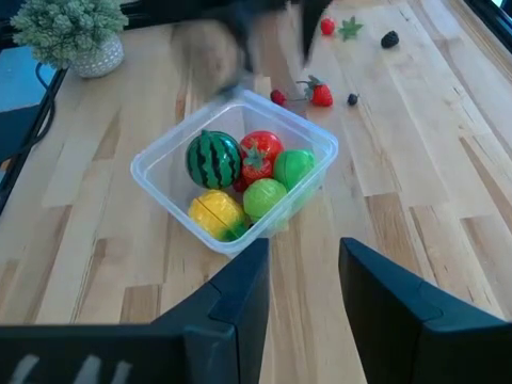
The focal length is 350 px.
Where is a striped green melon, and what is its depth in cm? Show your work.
Pixel: (213, 154)
Endpoints: (213, 131), (213, 188)
Size in the image = 188 − 131 = 57 px
Real size ≈ 6.1 cm
Distance = focal length × real size / size in the image = 350 × 6.1 / 57 = 37.5 cm
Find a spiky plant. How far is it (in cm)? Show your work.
Pixel: (67, 27)
Endpoints: (15, 34), (112, 34)
Size in the image = 112 − 15 = 97 px
Real size ≈ 14.8 cm
Distance = focal length × real size / size in the image = 350 × 14.8 / 97 = 53.4 cm
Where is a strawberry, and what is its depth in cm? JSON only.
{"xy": [328, 31], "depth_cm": 62.2}
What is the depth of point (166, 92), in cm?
57.0
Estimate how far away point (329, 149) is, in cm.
37.1
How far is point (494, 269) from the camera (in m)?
0.34
